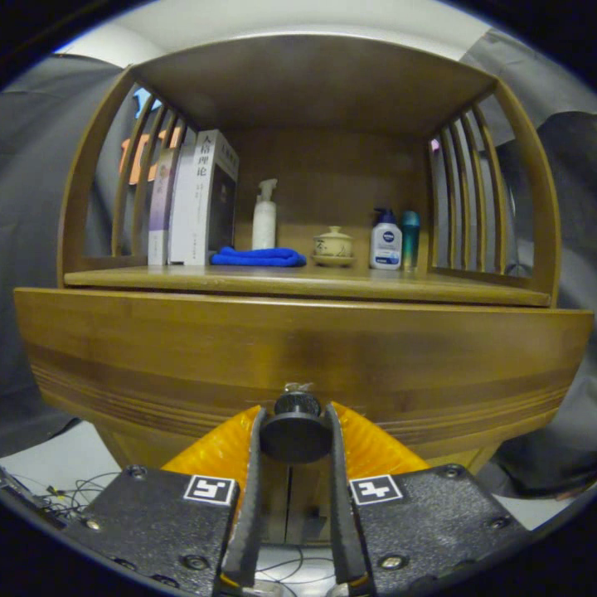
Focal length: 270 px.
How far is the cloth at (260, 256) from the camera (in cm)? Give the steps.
Real size ≈ 14.1 cm
Endpoints: (213, 256), (304, 257)
Size in pixels = √((304 - 213)² + (257 - 256)²) = 91 px
Distance from the camera = focal length · real size / size in pixels = 270 · 14.1 / 91 = 41.8 cm
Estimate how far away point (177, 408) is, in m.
0.163
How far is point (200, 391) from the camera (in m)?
0.161
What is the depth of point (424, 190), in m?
0.479
